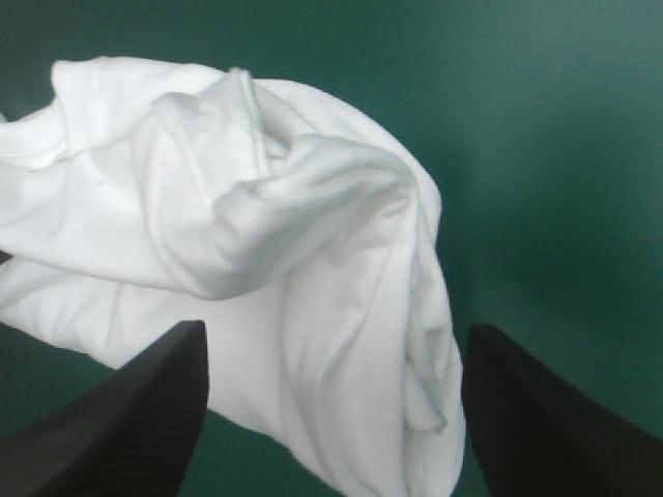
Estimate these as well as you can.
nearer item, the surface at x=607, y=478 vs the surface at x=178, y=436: the surface at x=607, y=478
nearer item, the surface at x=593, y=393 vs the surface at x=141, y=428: the surface at x=141, y=428
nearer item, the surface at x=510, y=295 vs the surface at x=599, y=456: the surface at x=599, y=456
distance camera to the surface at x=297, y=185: 12.4 centimeters
